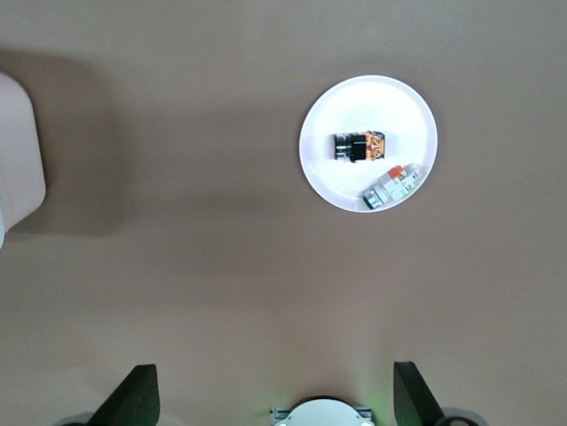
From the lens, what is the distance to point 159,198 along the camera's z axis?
594 millimetres

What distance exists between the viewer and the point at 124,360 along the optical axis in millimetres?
708

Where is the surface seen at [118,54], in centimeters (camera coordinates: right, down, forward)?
(-21.2, -20.3, 52.6)

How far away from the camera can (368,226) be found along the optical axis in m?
0.591

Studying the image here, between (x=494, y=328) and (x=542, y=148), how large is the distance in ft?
0.988

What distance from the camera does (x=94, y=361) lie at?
28.08 inches

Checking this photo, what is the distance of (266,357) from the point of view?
688 millimetres

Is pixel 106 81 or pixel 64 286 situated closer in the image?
pixel 106 81

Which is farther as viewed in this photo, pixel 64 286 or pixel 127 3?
pixel 64 286

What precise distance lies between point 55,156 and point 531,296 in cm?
75.2

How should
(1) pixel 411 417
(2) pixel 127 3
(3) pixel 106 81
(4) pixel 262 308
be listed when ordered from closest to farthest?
(1) pixel 411 417, (2) pixel 127 3, (3) pixel 106 81, (4) pixel 262 308

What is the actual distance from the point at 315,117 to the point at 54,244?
1.464 feet

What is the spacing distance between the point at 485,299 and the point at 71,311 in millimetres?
682

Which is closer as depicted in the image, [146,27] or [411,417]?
[411,417]

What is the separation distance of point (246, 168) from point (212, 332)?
29.3 centimetres

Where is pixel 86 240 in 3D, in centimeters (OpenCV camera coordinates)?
(-30.3, 4.2, 62.5)

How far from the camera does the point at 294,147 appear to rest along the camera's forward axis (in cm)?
55.6

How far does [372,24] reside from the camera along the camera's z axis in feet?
1.623

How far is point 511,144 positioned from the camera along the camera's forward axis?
1.754 feet

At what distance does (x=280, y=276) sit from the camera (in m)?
0.629

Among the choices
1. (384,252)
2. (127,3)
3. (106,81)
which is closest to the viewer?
(127,3)

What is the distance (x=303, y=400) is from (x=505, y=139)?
1.811 ft

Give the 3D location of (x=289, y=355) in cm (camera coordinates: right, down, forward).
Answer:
(1.1, 24.6, 68.4)
